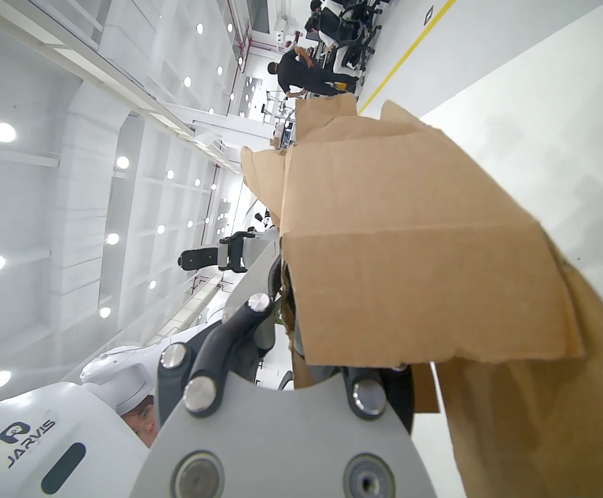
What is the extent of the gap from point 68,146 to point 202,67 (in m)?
3.29

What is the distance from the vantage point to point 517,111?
8.60 inches

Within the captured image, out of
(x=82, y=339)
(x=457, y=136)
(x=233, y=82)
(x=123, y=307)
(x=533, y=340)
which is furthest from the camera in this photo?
(x=233, y=82)

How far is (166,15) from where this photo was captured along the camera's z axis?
346.8 cm

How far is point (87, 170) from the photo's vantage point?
10.569ft

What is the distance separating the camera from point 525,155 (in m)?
0.20

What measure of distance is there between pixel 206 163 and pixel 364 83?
468.6cm

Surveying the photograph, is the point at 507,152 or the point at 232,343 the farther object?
the point at 507,152

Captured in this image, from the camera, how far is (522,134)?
0.689 feet

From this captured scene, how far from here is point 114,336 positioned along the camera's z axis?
13.298ft

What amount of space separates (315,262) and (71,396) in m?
0.53

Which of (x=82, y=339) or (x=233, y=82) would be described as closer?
(x=82, y=339)

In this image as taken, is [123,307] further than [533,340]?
Yes

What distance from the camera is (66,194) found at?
117.85 inches

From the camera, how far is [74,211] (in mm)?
3141

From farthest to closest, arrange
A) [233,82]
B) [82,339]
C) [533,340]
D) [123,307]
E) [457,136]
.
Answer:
[233,82] → [123,307] → [82,339] → [457,136] → [533,340]

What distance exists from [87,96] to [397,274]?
15.514ft

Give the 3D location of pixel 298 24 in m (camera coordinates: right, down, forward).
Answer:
(0.016, -4.499, 4.455)

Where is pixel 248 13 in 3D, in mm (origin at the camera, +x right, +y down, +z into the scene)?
(-1180, -5368, 4991)

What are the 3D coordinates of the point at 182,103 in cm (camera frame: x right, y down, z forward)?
(-239.0, -275.2, 444.1)

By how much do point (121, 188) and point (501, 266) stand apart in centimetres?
505.2

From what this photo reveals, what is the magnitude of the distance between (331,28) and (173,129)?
11.367 feet

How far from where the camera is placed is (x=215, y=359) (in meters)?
0.06
